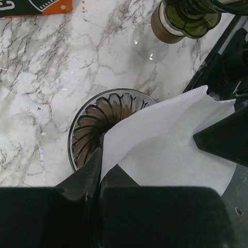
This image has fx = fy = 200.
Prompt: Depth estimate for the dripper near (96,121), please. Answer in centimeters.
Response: That's 21.6 centimeters.

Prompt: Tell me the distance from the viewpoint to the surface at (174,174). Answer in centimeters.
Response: 15.9 centimeters.

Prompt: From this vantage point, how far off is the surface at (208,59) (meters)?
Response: Roughly 0.473 meters from the viewpoint.

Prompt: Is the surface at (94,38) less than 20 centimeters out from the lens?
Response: no

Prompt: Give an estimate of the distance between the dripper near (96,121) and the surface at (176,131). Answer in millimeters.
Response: My estimate is 93 millimeters.

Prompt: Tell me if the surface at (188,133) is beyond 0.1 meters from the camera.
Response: yes

